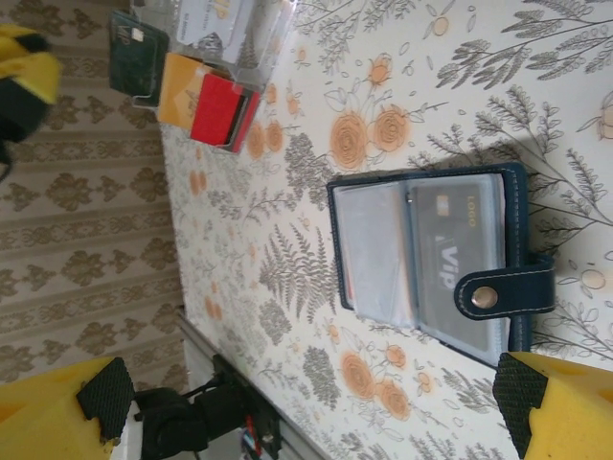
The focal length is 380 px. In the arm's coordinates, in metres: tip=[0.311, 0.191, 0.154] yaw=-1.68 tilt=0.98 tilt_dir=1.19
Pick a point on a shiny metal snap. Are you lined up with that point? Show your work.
Shiny metal snap: at (484, 299)
Spot straight below the gripper: (536, 276)
Error right in the picture: about -0.013 m
Error up in the picture: about -0.010 m
Picture right, in the arm's axes = (cos(yaw), sin(yaw)) = (cos(-1.68), sin(-1.68)) = (-0.109, -0.994)
Picture up, in the arm's axes = (-sin(yaw), cos(yaw)) = (0.994, -0.109)
Move = error right * picture right + error up * picture up = -0.013 * (-0.109, -0.994) + (-0.010) * (0.994, -0.109) = (-0.009, 0.014) m
Goal = tip + move = (0.311, 0.191) + (-0.009, 0.014) = (0.302, 0.205) m
Distance to move = sqrt((-0.009)^2 + 0.014^2) = 0.017 m
Lined up (within 0.02 m)? 0.017 < 0.02, so yes
